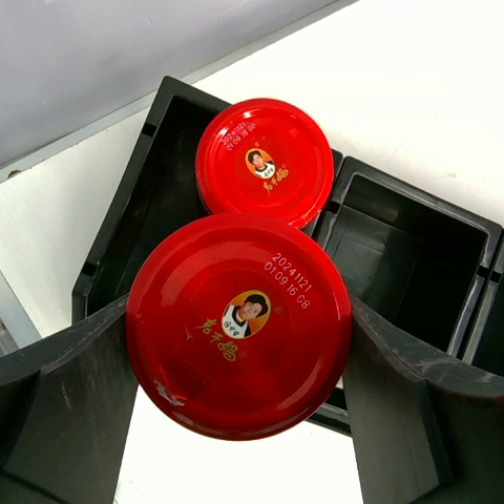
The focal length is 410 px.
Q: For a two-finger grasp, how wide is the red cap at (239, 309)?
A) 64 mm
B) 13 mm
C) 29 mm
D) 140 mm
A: A)
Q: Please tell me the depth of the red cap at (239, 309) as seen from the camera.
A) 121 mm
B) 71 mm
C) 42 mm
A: A)
